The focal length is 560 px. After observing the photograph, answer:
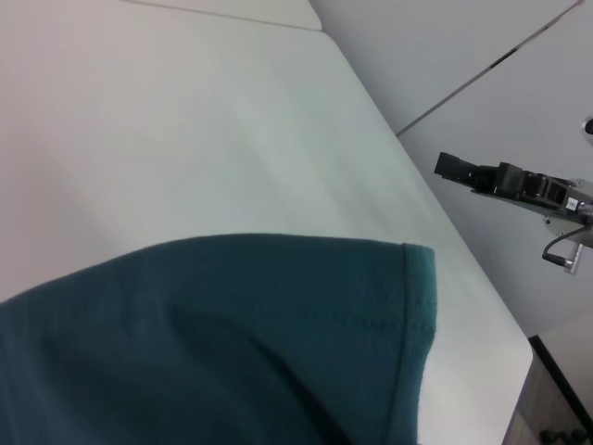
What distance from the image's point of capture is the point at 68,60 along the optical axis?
1.483ft

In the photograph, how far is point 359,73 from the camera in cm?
93.3

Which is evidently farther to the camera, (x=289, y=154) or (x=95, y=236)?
(x=289, y=154)

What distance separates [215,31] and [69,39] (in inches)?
8.53

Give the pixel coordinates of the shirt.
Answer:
[213, 343]

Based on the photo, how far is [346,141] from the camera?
74.9cm

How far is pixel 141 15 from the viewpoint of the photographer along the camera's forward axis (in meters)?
0.558

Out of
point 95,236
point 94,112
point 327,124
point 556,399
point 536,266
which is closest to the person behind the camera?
point 95,236

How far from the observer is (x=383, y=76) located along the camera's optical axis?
0.914 metres

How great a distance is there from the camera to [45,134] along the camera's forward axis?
39.9 cm

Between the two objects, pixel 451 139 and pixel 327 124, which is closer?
pixel 327 124

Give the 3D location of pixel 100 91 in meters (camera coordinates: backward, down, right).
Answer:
(-0.461, -0.110, -0.154)

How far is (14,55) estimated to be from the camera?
415 mm

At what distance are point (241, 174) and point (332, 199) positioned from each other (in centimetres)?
14.1

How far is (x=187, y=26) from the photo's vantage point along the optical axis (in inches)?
24.05

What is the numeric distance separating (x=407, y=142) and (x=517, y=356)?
0.365m

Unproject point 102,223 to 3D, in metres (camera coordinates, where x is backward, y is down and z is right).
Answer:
(-0.394, -0.002, -0.131)

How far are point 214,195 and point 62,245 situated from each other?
160 millimetres

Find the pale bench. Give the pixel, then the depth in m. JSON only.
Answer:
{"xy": [185, 120], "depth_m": 0.522}
